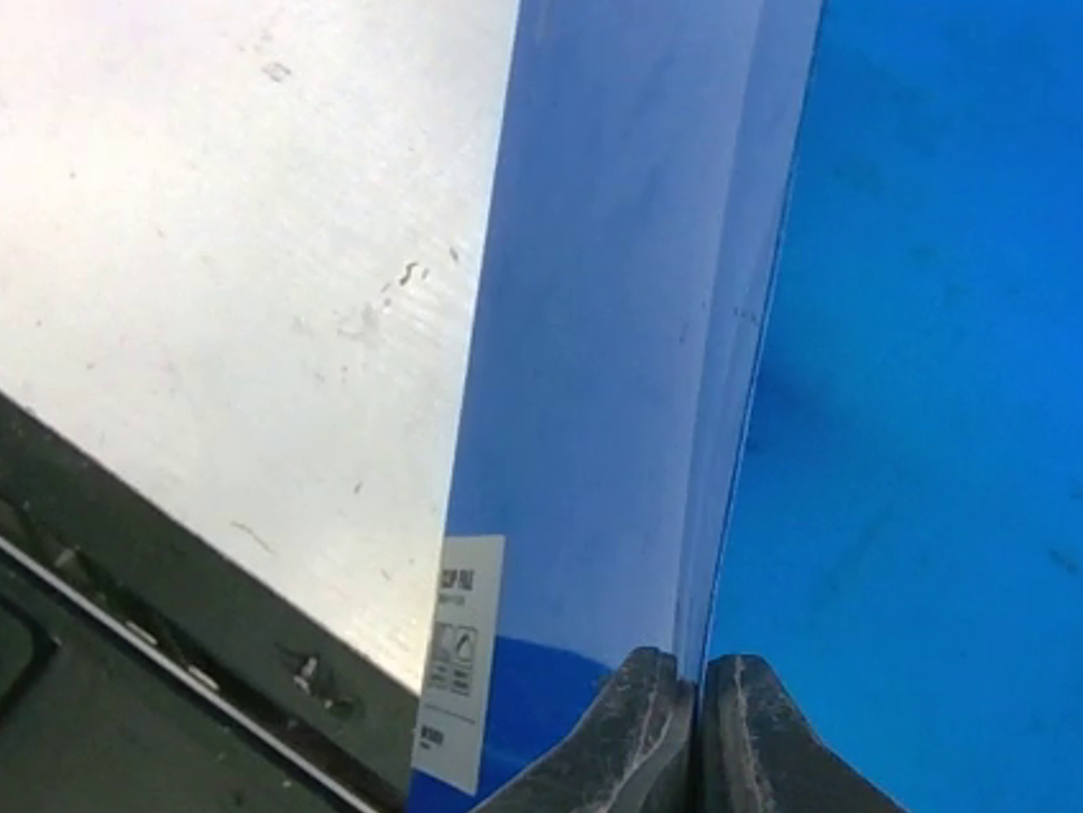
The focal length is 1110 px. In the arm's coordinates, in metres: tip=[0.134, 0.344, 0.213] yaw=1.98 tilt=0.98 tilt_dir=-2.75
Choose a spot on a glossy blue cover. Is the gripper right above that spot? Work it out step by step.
Glossy blue cover: at (979, 487)
Going straight down, the gripper lands at: (678, 656)
Gap right in the image: about 0.100 m
Gap up in the image: about 0.056 m
Image right, in the arm's axes = (cos(yaw), sin(yaw)) = (cos(1.98), sin(1.98)) = (-0.398, 0.917)
Image up, in the arm's axes = (-sin(yaw), cos(yaw)) = (-0.917, -0.398)
Move = gap right * image right + gap up * image up = 0.100 * (-0.398, 0.917) + 0.056 * (-0.917, -0.398) = (-0.091, 0.069) m
Goal = tip + move = (0.134, 0.344) + (-0.091, 0.069) = (0.043, 0.413) m
Distance to move = sqrt((-0.091)^2 + 0.069^2) = 0.114 m
Lined up (within 0.02 m)? 0.114 >= 0.02, so no
